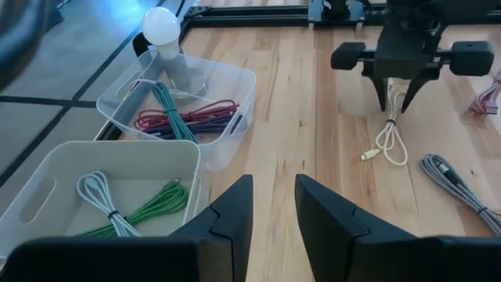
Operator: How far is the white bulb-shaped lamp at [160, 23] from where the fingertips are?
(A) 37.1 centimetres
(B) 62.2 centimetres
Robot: A
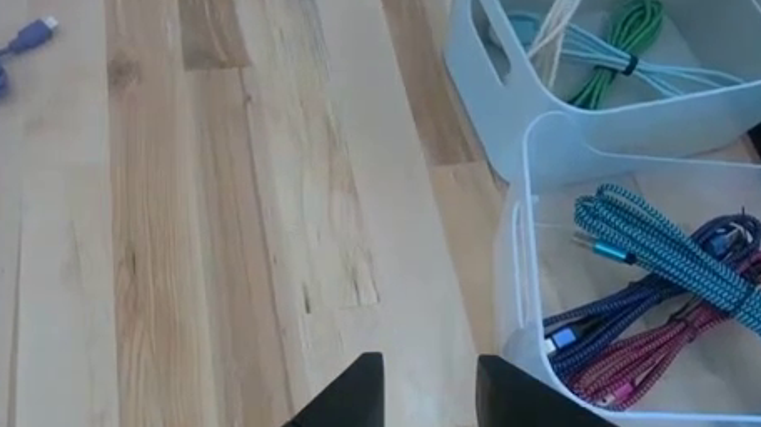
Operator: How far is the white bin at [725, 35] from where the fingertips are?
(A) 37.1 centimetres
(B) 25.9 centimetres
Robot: A
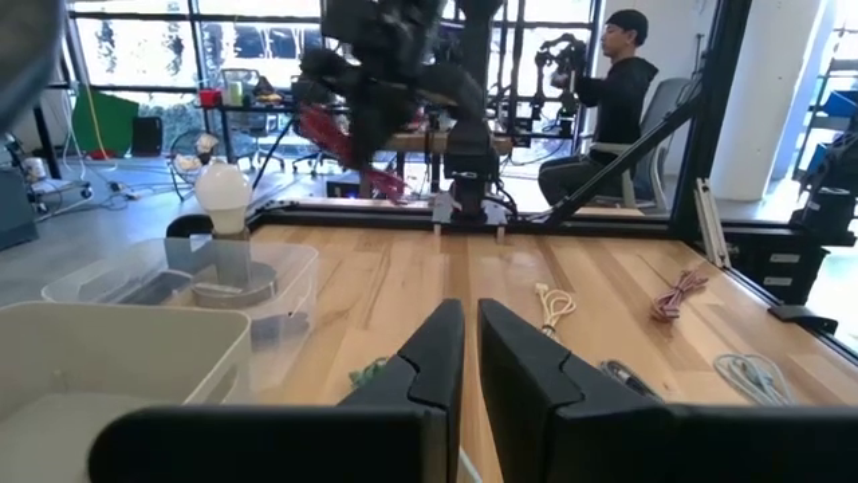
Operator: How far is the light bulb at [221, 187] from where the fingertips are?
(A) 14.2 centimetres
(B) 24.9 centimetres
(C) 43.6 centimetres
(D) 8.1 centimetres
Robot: C
